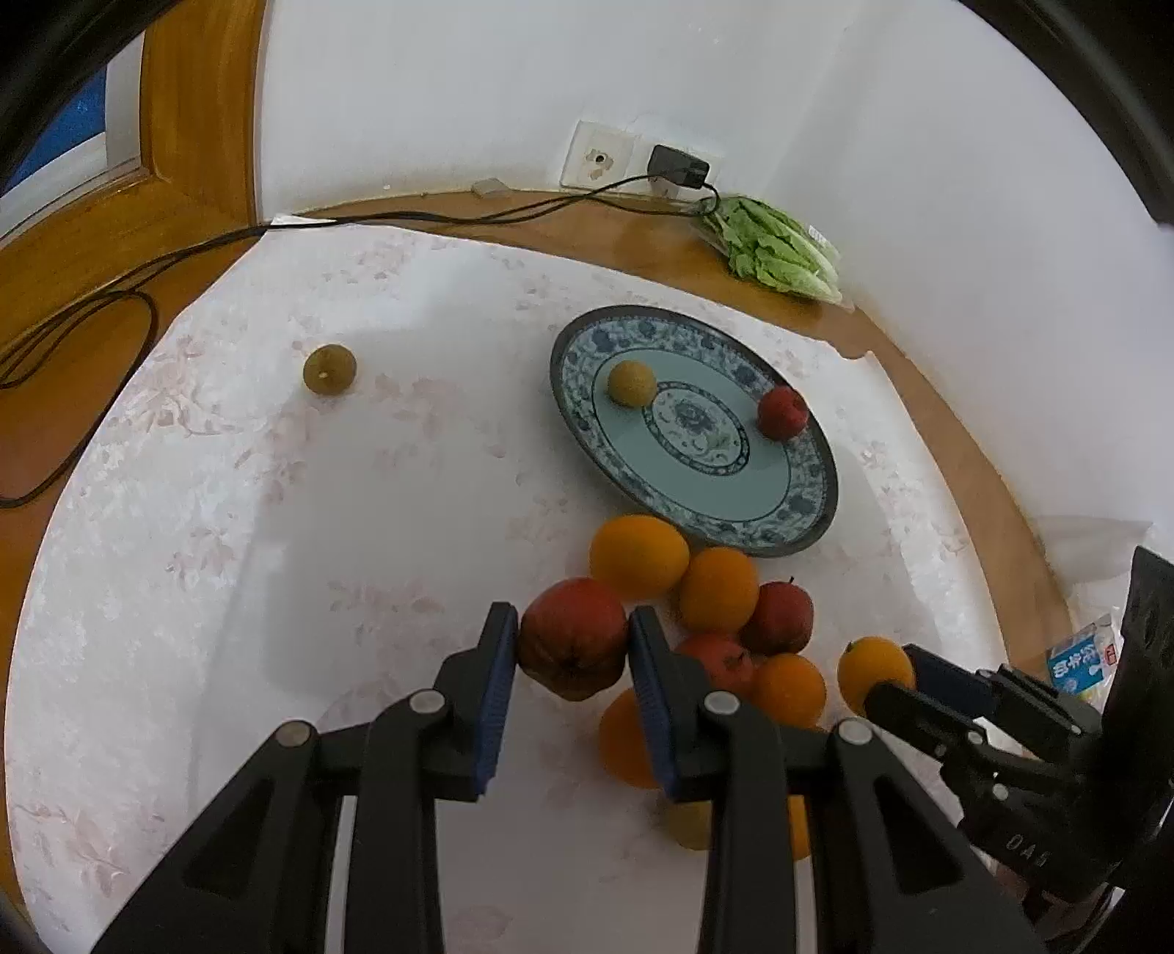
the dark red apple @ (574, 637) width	0.027 metres.
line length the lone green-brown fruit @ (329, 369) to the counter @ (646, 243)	0.360 metres.
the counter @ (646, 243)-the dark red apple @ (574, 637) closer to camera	The dark red apple.
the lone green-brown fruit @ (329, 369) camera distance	0.171 metres.
